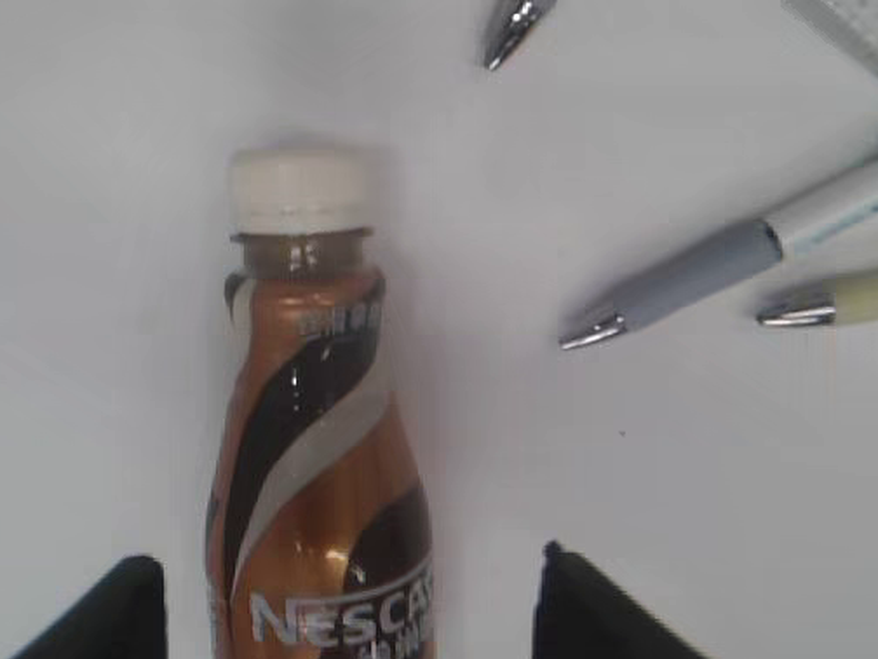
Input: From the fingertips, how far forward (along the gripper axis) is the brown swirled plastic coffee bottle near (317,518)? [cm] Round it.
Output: Around 7 cm.
